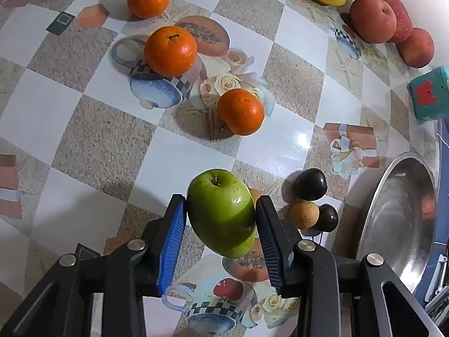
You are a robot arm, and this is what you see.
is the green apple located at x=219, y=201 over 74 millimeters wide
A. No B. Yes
A.
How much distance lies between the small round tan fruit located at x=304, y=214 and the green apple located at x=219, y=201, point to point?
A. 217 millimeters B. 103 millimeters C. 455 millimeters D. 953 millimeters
B.
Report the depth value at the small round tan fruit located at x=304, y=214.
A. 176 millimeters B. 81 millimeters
A.
